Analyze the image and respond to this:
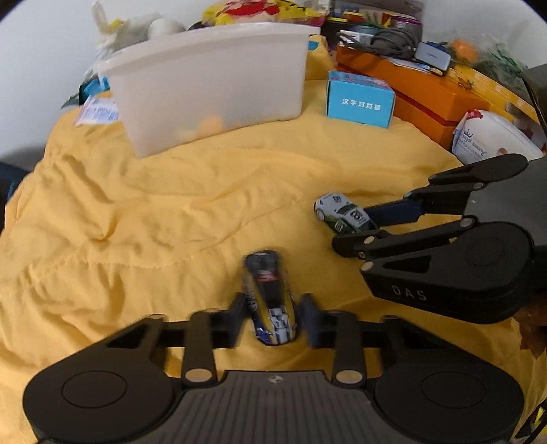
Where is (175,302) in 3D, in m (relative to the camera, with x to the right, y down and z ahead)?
(-0.064, 0.039, 0.158)

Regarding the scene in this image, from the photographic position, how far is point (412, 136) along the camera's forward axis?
0.968 ft

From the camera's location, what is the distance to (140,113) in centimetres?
22.8

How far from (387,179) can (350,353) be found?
21.4 centimetres

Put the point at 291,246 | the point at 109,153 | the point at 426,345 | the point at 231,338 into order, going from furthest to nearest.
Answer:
1. the point at 109,153
2. the point at 291,246
3. the point at 231,338
4. the point at 426,345

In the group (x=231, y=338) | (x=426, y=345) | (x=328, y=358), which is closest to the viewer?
(x=426, y=345)

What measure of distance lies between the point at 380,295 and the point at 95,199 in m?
0.26

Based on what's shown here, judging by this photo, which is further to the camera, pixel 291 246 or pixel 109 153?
pixel 109 153

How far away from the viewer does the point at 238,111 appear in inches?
11.16

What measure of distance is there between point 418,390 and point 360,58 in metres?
0.52

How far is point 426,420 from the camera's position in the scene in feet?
0.13

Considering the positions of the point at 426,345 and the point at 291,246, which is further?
the point at 291,246

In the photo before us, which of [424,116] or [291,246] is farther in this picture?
[424,116]

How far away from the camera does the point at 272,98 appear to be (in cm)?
28.8

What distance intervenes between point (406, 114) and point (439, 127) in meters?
0.07

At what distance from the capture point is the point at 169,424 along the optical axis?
42 mm

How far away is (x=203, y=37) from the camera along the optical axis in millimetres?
184

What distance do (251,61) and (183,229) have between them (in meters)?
0.20

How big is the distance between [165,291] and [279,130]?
236mm

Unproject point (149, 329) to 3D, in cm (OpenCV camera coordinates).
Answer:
(-4.5, 3.2, 8.3)

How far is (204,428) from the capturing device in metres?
0.04

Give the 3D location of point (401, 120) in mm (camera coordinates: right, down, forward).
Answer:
(202, -192, 328)

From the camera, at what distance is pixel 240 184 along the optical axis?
230 millimetres
